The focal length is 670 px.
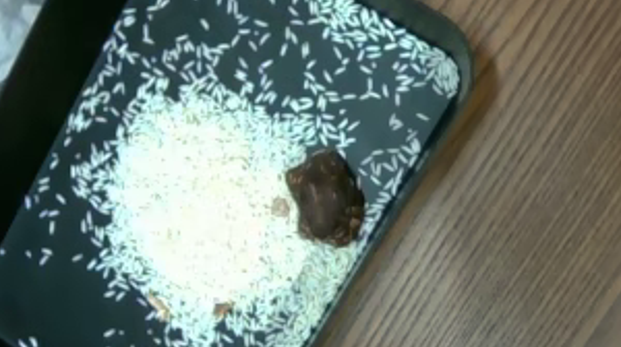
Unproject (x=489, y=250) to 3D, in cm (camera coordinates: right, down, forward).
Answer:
(8.3, 3.6, 30.3)

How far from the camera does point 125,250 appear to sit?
1.160 ft

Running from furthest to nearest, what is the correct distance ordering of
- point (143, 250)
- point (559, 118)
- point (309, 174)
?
point (143, 250) → point (309, 174) → point (559, 118)

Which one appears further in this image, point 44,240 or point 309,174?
point 44,240

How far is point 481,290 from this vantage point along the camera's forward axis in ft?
1.000

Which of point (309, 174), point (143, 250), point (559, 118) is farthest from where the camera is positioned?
point (143, 250)

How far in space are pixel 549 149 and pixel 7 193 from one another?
0.272 m

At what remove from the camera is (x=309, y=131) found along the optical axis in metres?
0.322

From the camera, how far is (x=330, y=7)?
0.318 metres

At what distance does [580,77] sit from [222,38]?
0.170 meters

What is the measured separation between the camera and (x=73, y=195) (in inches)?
14.24

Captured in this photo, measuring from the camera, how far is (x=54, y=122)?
358 mm

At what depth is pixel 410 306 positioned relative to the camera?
31.5 centimetres

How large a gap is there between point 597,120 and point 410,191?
0.089 meters

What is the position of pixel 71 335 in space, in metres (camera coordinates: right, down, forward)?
(-0.124, 0.086, 0.365)

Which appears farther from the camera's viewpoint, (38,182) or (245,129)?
(38,182)

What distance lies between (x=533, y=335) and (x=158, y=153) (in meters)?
0.201

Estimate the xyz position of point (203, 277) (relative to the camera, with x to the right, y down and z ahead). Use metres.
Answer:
(-0.052, 0.052, 0.340)

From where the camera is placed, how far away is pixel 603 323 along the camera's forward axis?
0.290m

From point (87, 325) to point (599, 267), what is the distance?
0.845 feet

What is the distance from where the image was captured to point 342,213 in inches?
12.30

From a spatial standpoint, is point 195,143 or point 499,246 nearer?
point 499,246

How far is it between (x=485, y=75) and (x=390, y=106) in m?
0.046
